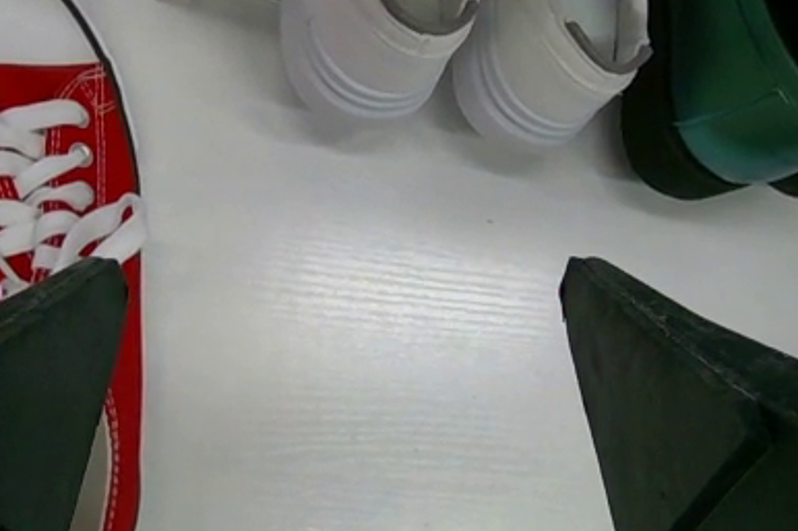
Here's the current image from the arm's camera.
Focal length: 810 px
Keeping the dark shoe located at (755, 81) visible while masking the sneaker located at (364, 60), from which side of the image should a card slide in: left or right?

Left

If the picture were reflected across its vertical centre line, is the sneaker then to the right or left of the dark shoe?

Right

